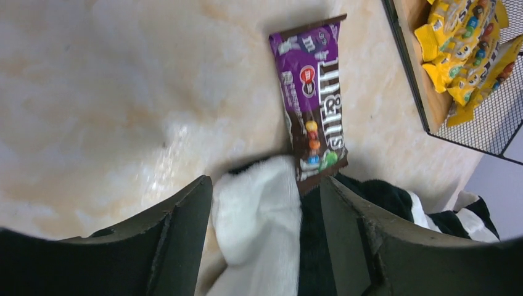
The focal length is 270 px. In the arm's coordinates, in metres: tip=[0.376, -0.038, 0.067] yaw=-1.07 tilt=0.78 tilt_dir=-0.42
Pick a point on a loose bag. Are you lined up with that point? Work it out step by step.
Loose bag: pixel (311, 105)
Where the gripper would land if lowered straight down: (218, 150)
Gap right in the picture ~ 0.061 m
Gap up in the picture ~ 0.028 m
Picture right, in the arm's axes = (cos(yaw), sin(yaw)) = (cos(-1.07), sin(-1.07)) = (0.480, -0.877)
Picture up, in the arm's axes = (-sin(yaw), cos(yaw)) = (0.877, 0.480)
Move = gap right * picture right + gap up * picture up = 0.061 * (0.480, -0.877) + 0.028 * (0.877, 0.480) = (0.054, -0.040) m
New position = tip + move = (0.376, -0.038) + (0.054, -0.040) = (0.430, -0.078) m
Distance to move = sqrt(0.054**2 + (-0.040)**2) = 0.067 m
Lined up (within 0.02 m)? 0.067 >= 0.02, so no
